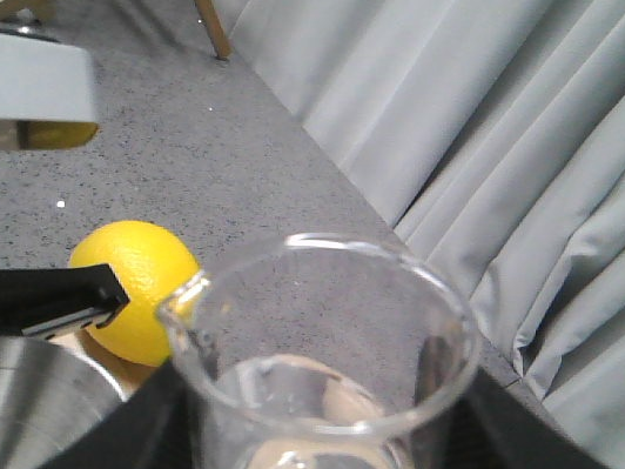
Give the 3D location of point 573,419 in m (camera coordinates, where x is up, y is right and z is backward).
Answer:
(-0.168, 0.238, -0.528)

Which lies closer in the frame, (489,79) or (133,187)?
(133,187)

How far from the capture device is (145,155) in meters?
0.51

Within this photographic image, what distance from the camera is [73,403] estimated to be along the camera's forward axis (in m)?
0.14

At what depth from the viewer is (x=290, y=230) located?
1.765ft

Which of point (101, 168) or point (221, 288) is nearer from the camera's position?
point (221, 288)

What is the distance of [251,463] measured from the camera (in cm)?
8.6

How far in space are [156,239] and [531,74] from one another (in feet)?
1.37

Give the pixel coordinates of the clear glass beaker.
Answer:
(326,364)

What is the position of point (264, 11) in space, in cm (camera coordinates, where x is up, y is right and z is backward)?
(29.2, -6.2, -75.1)

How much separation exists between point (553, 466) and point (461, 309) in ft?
0.10

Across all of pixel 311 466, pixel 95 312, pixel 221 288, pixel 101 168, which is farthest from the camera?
pixel 101 168

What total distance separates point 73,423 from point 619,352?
480 mm

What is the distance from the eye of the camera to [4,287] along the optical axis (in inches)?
7.22

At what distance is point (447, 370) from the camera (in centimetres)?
10.1

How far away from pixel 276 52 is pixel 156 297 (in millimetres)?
534

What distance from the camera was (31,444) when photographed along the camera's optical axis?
0.13m

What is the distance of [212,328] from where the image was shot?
0.11 metres
